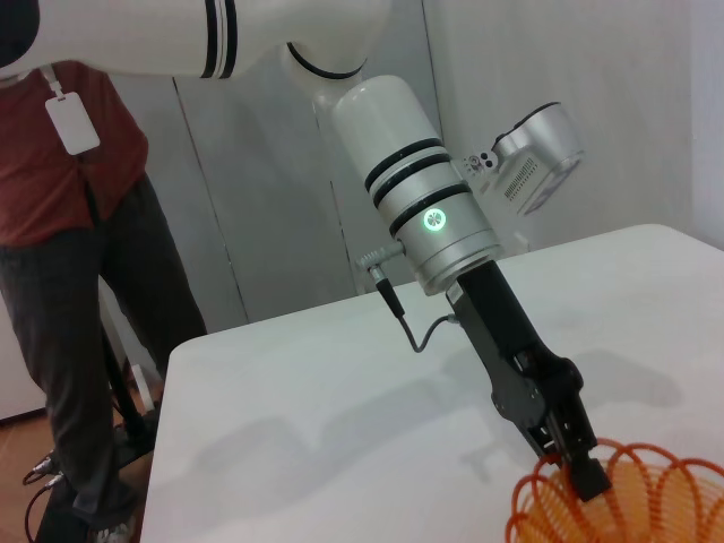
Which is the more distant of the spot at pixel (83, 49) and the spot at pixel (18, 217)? The spot at pixel (18, 217)
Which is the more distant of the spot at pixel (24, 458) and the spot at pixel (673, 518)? The spot at pixel (24, 458)
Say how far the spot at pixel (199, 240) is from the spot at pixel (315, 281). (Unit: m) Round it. 0.4 m
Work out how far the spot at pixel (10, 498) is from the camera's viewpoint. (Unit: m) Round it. 1.9 m
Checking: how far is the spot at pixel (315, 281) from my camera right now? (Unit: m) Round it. 2.2 m
